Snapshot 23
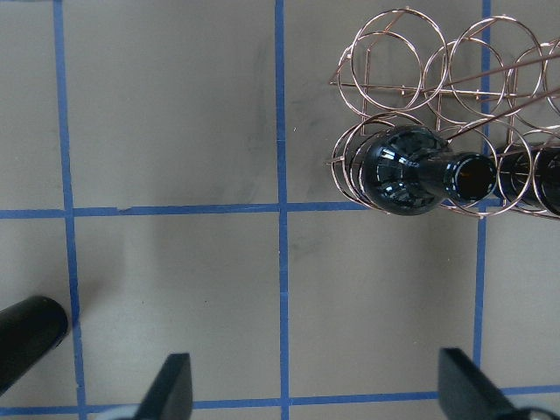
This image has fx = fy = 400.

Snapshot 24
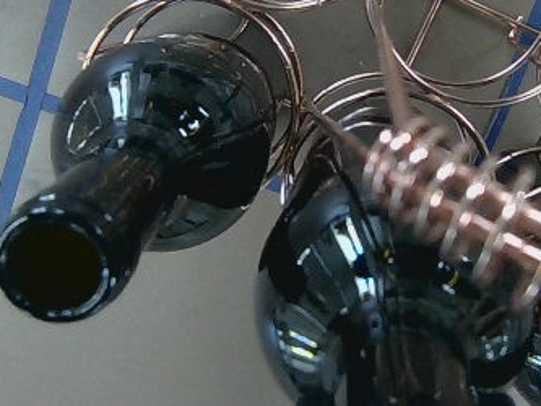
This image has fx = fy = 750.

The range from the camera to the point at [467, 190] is fourteen centimetres.
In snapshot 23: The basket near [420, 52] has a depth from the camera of forty-six centimetres.
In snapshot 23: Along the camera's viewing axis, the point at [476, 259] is forty-nine centimetres out.
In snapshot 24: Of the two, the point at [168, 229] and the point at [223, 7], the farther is the point at [223, 7].
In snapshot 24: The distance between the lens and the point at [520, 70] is thirty-nine centimetres.
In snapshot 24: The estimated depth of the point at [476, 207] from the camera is fourteen centimetres.
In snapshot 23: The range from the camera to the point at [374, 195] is thirty-one centimetres.
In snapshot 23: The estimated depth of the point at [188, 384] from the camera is fourteen centimetres.
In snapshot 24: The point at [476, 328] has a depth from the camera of seventeen centimetres.
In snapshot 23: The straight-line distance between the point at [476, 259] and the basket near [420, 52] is twenty-five centimetres.
